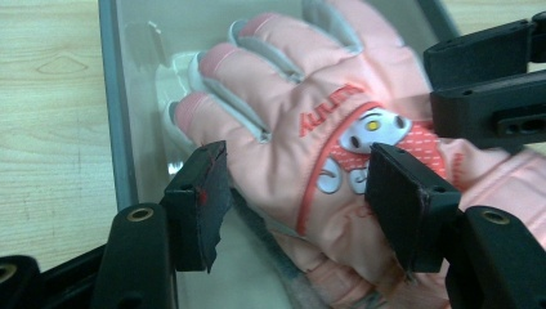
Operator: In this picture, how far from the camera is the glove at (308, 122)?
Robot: Approx. 3.7in.
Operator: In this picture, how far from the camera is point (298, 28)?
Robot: Approx. 4.9in.
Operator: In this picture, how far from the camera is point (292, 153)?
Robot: Approx. 3.7in.
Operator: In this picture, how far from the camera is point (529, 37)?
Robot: Approx. 4.9in.
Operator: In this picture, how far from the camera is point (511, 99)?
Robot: Approx. 3.6in.
